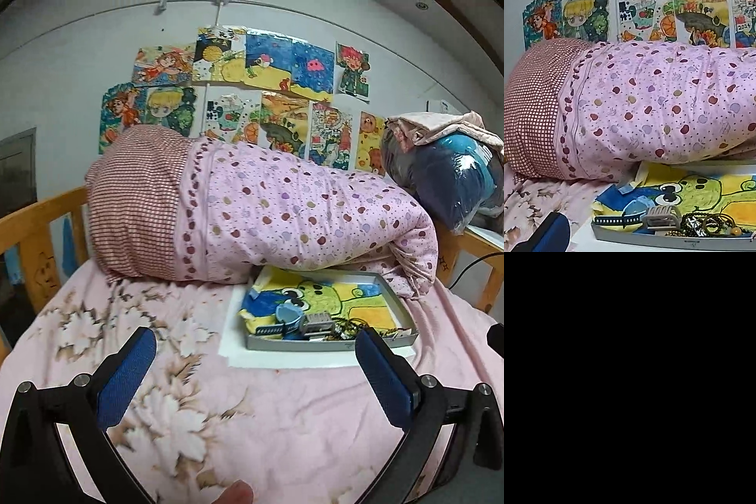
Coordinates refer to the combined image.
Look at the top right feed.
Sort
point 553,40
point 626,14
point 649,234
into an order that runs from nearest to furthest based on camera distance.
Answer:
point 649,234 → point 553,40 → point 626,14

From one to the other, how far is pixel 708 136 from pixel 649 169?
17.2cm

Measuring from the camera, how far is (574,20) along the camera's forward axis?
1.228 meters

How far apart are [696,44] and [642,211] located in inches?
37.65

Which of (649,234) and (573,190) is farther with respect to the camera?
(573,190)

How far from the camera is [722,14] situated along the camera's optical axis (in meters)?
1.099

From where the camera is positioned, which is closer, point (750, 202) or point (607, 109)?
point (750, 202)

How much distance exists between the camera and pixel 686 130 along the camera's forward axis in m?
0.500

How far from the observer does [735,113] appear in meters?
0.455

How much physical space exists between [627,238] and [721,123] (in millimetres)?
272

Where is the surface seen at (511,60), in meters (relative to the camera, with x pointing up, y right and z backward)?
(0.373, -0.689, -1.346)

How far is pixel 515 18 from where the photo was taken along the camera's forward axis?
1.281 metres

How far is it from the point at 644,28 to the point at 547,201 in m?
0.918

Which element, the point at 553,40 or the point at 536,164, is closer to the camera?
the point at 536,164

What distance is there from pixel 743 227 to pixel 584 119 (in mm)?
396

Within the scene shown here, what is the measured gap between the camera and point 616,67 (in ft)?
2.130

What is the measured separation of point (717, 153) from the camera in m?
0.511

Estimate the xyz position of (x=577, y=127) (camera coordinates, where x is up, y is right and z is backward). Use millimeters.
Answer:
(-3, -120, -581)

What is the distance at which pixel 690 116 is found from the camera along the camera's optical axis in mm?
502

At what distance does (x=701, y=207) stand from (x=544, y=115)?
1.400 ft

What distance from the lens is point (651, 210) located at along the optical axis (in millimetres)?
412

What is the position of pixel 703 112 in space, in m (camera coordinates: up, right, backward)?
(0.026, 0.143, -0.488)

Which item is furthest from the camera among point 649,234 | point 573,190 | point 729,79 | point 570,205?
point 573,190
